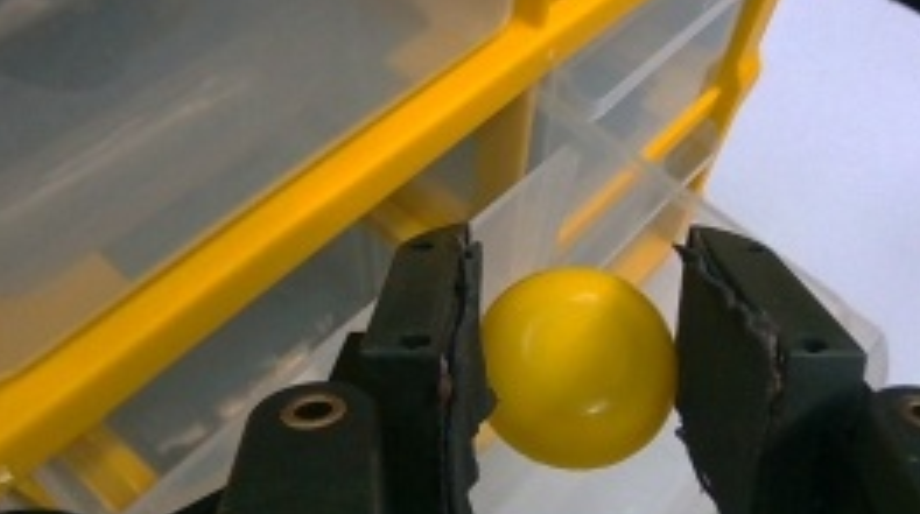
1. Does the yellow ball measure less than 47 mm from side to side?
yes
